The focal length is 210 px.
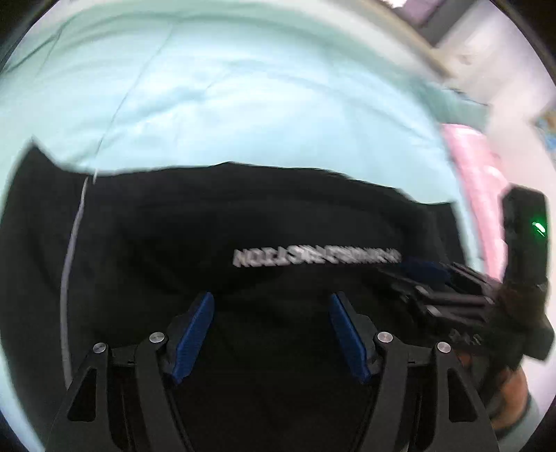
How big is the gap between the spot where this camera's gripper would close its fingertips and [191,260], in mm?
55

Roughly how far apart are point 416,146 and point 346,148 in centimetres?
29.2

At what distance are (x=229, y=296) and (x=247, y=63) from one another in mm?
375

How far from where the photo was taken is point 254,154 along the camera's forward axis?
0.23 meters

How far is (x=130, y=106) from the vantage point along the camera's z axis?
19.1cm

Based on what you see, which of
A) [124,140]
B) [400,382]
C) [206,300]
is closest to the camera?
[400,382]

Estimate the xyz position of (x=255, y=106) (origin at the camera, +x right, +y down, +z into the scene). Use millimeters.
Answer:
(-27, -178, 260)

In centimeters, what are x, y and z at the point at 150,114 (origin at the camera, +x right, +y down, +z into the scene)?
(-15.2, -14.6, 19.9)

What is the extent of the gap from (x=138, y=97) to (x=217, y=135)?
134 mm

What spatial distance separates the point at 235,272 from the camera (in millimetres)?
125

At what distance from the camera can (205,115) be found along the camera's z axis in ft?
0.74

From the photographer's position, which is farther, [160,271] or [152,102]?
[152,102]

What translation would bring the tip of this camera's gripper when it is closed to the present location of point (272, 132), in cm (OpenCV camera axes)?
(-0.3, -16.6, 12.4)

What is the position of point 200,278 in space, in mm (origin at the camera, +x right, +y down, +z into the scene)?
(-46, 27, 124)

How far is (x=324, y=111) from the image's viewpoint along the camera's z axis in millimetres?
313

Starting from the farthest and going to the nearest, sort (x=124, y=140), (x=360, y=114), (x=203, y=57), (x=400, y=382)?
(x=360, y=114) > (x=203, y=57) > (x=124, y=140) > (x=400, y=382)

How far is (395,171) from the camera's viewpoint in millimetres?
342

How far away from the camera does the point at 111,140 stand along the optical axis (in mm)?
172

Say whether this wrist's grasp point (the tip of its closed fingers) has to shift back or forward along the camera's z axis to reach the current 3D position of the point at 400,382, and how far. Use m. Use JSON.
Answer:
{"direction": "back", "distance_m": 0.083}

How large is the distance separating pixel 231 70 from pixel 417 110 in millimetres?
604

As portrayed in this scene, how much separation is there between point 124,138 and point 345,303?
10.27 inches

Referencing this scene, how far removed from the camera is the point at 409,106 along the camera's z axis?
0.48 metres

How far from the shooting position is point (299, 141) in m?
0.27

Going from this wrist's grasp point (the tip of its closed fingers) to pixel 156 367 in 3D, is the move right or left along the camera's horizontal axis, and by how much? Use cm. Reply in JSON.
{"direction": "left", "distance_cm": 4.0}

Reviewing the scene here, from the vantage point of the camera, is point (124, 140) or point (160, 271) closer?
point (160, 271)

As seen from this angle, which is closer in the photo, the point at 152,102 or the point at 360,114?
the point at 152,102

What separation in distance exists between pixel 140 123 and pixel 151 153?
0.177 feet
